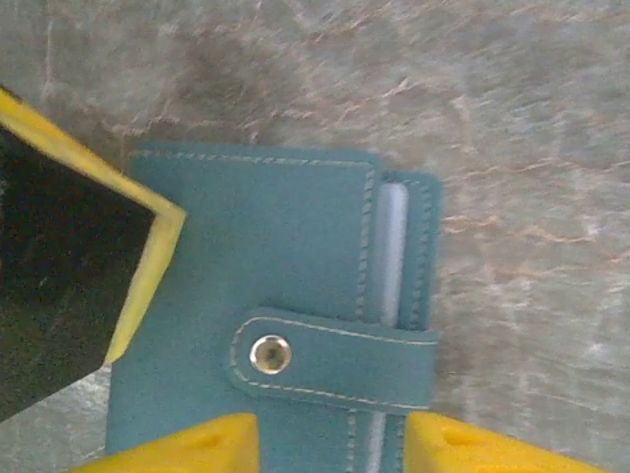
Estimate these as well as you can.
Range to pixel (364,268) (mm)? 132mm
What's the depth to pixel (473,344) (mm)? 140mm
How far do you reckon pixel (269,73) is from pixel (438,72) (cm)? 4.7cm
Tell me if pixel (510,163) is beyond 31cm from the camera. no
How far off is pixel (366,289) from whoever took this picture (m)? 0.132m
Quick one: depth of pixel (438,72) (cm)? 14.2cm
